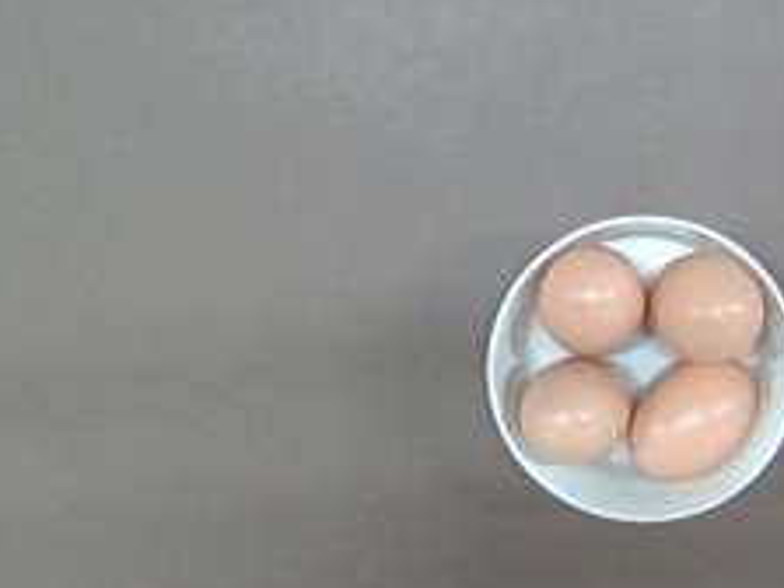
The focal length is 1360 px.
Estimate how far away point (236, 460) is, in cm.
57.2
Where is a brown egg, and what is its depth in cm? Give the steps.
Position in the image: (694, 418)
Endpoints: (635, 421), (750, 421)
Size in the image = 750 - 635 = 115 px
Actual size: about 4.5 cm
Distance from the camera = focal length * actual size / size in the image = 1360 * 4.5 / 115 = 53.2 cm
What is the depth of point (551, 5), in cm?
54.2
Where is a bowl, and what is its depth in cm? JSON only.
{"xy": [617, 491], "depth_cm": 53.4}
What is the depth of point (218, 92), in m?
0.549
